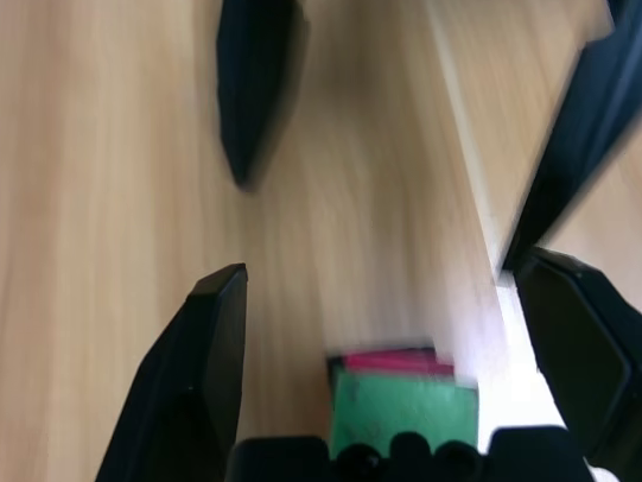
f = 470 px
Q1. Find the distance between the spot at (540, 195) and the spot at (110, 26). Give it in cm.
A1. 27.1cm

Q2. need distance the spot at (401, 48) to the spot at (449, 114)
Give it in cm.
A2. 4.8cm

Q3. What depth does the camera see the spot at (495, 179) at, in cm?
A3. 23.4cm

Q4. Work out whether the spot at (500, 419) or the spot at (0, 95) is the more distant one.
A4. the spot at (0, 95)

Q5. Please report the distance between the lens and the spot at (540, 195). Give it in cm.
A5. 11.5cm

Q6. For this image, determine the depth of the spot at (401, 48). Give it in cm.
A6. 26.0cm

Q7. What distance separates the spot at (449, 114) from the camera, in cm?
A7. 24.7cm

